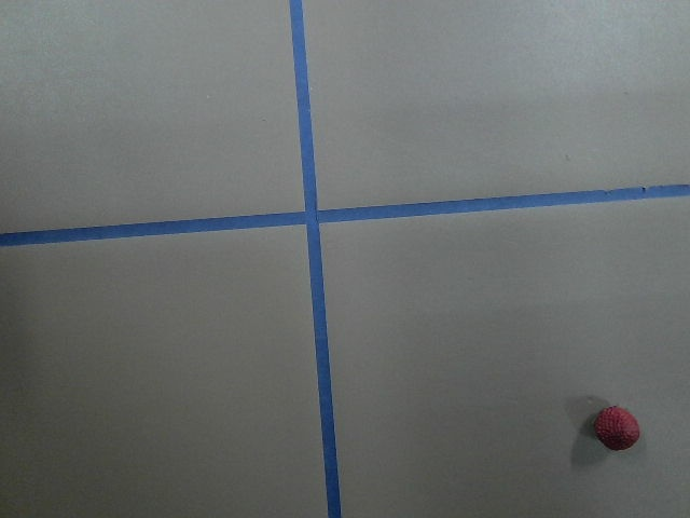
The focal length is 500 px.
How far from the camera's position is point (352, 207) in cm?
38.9

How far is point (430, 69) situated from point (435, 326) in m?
0.20

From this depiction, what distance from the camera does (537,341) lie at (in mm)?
390

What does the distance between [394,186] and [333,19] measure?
0.458ft

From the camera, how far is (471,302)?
38.9 centimetres

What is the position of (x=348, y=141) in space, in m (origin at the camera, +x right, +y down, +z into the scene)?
(0.002, -0.094, 0.391)

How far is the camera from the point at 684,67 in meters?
0.40

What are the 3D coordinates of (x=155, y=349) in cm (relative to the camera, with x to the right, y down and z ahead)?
(-14.4, 6.6, 38.1)

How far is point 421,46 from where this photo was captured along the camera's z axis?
1.299 ft

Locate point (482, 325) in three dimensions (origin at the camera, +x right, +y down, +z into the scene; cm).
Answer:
(10.6, 4.9, 38.9)

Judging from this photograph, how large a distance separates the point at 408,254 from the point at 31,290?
0.29 meters

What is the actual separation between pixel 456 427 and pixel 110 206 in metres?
0.32

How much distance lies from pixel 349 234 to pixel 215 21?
19.8 centimetres

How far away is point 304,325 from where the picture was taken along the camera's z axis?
385 millimetres

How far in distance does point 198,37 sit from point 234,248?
0.551ft

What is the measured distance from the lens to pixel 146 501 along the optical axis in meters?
0.38

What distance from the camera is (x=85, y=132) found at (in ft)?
1.27

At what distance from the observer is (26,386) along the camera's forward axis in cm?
37.8
